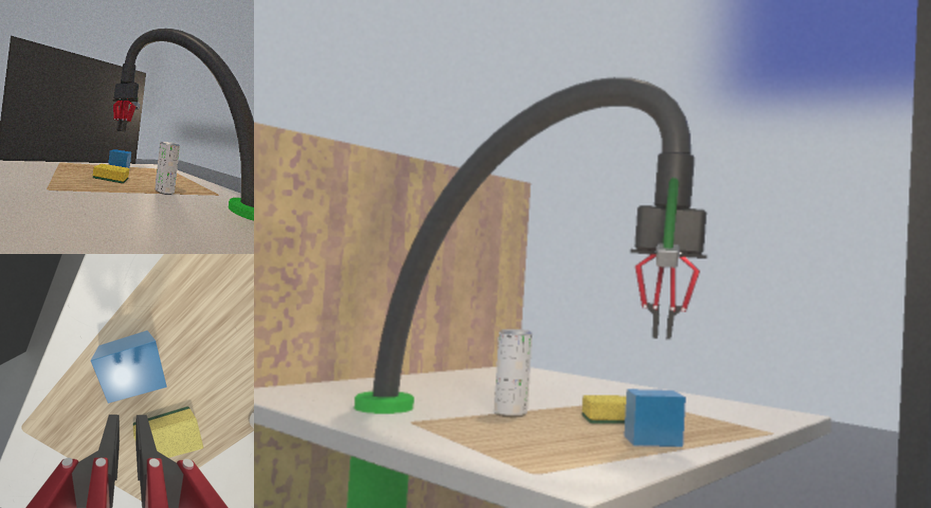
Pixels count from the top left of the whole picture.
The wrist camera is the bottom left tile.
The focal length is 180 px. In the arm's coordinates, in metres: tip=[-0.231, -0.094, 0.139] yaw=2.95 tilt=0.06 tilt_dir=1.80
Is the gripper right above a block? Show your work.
Block: at (129, 367)
Spot straight below the gripper: (126, 382)
Gap right in the image ≈ 0.004 m
Gap up in the image ≈ 0.018 m
Image right, in the arm's axes = (cos(yaw), sin(yaw)) = (cos(2.95), sin(2.95)) = (-0.982, 0.190)
Image up, in the arm's axes = (-sin(yaw), cos(yaw)) = (-0.190, -0.982)
Move = gap right × image right + gap up × image up = 0.004 × (-0.982, 0.190) + 0.018 × (-0.190, -0.982) = (-0.007, -0.017) m
New position = tip + move = (-0.231, -0.094) + (-0.007, -0.017) = (-0.238, -0.111) m
Distance to move = √((-0.007)² + (-0.017)²) = 0.018 m
Lined up (within 0.02 m)? 0.018 < 0.02, so yes
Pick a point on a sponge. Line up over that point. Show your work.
Sponge: at (175, 432)
Spot straight below the gripper: (126, 382)
Gap right in the image ≈ 0.076 m
Gap up in the image ≈ -0.100 m
Image right, in the arm's axes = (cos(yaw), sin(yaw)) = (cos(2.95), sin(2.95)) = (-0.982, 0.190)
Image up, in the arm's axes = (-sin(yaw), cos(yaw)) = (-0.190, -0.982)
Move = gap right × image right + gap up × image up = 0.076 × (-0.982, 0.190) + (-0.100) × (-0.190, -0.982) = (-0.056, 0.113) m
New position = tip + move = (-0.231, -0.094) + (-0.056, 0.113) = (-0.287, 0.019) m
Distance to move = √((-0.056)² + 0.113²) = 0.126 m
Lined up already (within 0.02 m)? 0.126 ≥ 0.02, so no
